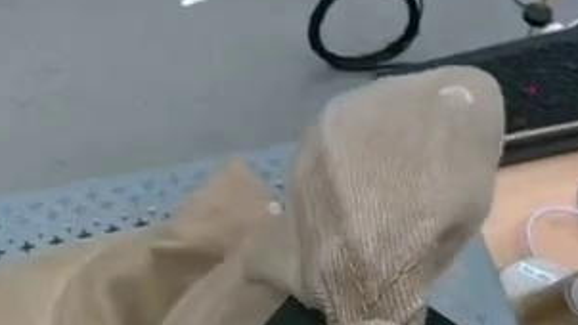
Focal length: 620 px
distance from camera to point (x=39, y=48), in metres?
about 1.544 m

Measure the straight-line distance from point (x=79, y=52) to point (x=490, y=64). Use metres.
about 1.021 m

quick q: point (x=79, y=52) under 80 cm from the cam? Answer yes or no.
no

